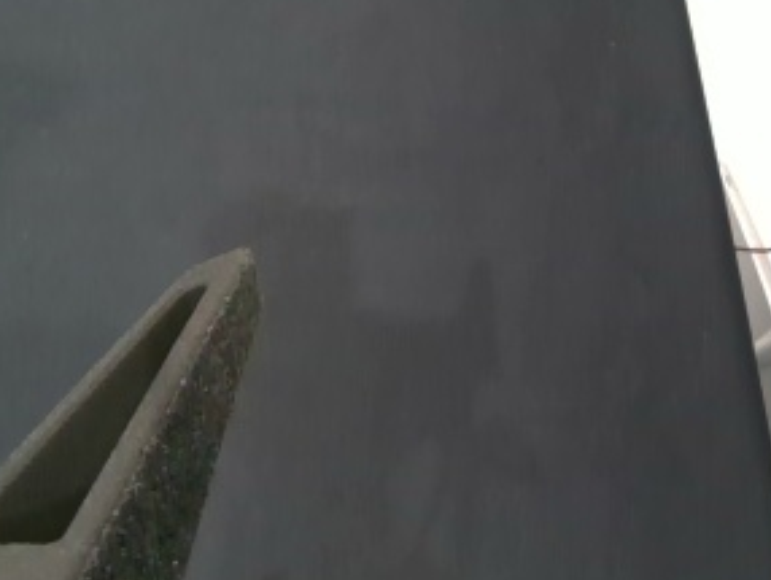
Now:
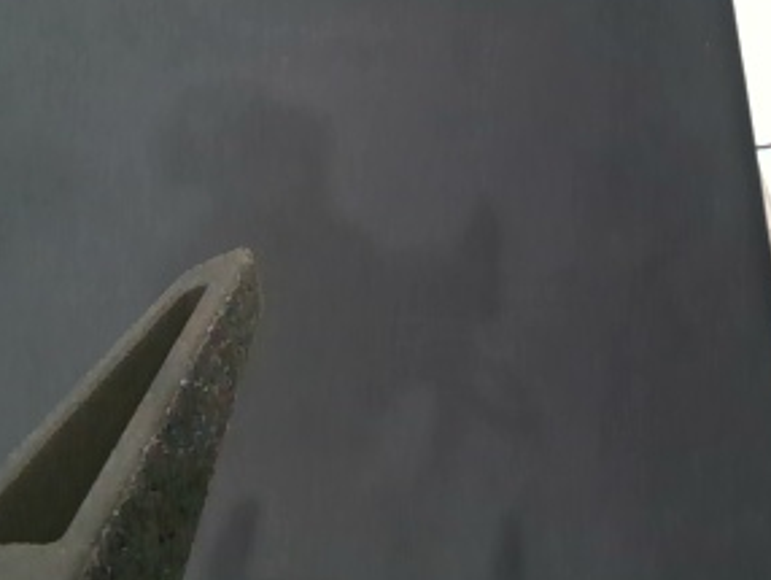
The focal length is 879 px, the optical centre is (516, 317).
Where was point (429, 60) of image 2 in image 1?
[437, 221]
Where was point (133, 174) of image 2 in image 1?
hidden
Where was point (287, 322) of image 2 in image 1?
[312, 472]
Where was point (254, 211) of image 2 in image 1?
[281, 371]
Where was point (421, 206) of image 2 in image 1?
[433, 356]
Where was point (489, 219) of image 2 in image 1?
[495, 365]
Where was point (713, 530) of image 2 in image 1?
out of view
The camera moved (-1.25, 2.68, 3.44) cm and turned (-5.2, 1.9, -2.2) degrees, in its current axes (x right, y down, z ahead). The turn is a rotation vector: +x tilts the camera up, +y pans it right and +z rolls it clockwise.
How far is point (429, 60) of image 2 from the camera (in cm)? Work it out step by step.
Match in image 1: (437, 221)
Lens distortion: small
Corrected for the turn = (437, 221) rotated by (5.2, -1.9, 2.2) degrees = (412, 135)
Parallax in y = 135 - 60 = 75 px
Pixels from centre = 135 - 317 = -182 px
Depth = (focal length × move down - pixels from centre × move ahead) / parallax = (879 × 2.68 - (-182) × 3.44) / 75 = (2355.72 - (-626.08)) / 75 = 2981.8 / 75 = 39.8 cm
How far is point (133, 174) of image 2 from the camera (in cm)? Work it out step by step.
Match in image 1: hidden, so can't triangulate
Depth by eye ≈ 34.1 cm
